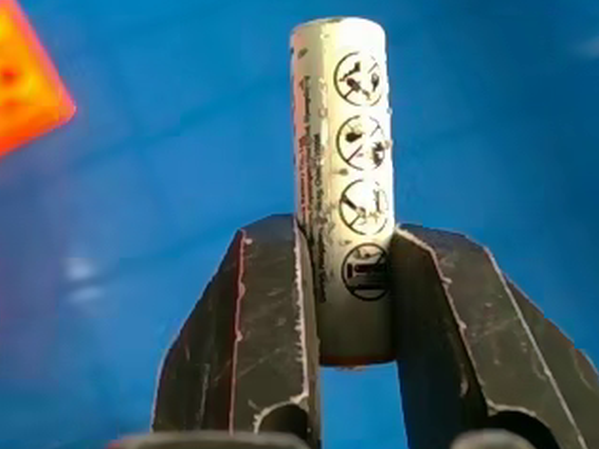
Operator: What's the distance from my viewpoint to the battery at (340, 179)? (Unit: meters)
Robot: 0.104 m
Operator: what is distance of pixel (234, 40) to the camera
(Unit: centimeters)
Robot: 17.2 cm
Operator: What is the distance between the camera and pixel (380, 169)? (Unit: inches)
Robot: 4.1 in
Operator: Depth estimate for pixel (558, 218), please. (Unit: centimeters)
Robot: 16.0 cm
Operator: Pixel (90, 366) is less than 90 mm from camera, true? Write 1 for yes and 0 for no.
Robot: 0
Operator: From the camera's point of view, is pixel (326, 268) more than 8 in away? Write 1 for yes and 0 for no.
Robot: 0
